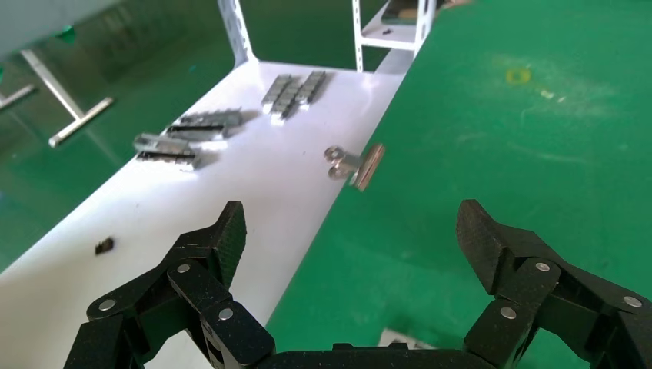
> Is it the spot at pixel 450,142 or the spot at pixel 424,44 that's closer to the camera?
spot at pixel 450,142
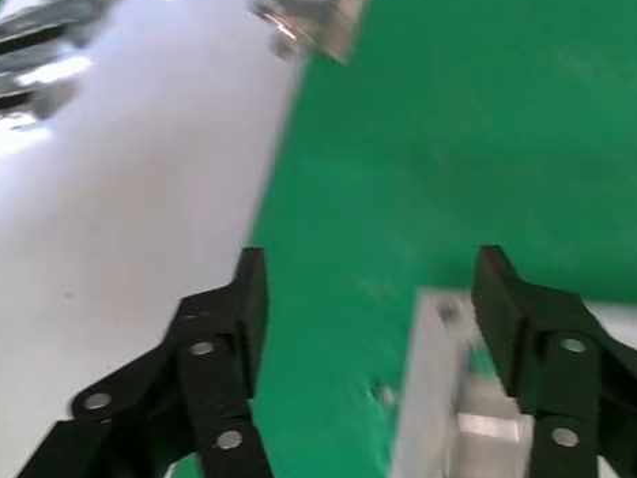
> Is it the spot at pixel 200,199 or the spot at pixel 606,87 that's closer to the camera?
spot at pixel 606,87
